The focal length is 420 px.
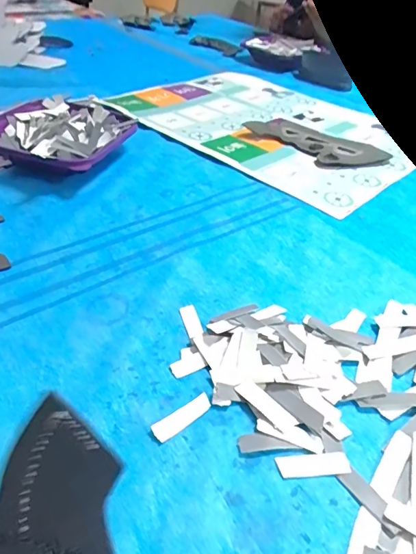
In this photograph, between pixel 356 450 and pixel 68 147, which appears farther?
pixel 68 147

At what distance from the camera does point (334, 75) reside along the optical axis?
75.6 centimetres

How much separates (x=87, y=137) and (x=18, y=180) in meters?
0.094

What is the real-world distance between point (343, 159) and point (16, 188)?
40.8 centimetres

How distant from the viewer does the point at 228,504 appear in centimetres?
25.7

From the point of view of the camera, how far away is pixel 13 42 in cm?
57.9

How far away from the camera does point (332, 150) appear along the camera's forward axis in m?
0.571

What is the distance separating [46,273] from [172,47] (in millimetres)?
633

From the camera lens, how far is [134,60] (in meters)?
0.752

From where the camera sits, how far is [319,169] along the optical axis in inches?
21.40

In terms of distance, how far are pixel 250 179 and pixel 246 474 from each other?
34.6cm

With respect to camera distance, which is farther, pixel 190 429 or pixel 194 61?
pixel 194 61

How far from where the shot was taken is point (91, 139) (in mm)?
464

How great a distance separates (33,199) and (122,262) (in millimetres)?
139

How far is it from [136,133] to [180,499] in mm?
417

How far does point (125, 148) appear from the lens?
1.685 ft

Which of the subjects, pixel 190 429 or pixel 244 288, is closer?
pixel 190 429

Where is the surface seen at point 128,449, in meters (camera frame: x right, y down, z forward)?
(-0.053, 0.116, 0.282)

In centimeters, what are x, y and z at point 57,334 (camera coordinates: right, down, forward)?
(-12.3, 4.6, 34.1)

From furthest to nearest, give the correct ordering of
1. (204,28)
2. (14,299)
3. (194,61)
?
(204,28)
(194,61)
(14,299)

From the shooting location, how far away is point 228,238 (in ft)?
1.456

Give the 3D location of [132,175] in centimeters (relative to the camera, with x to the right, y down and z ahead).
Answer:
(-9.1, -12.3, 50.7)

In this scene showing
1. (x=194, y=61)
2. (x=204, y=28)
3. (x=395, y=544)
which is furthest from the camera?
(x=204, y=28)
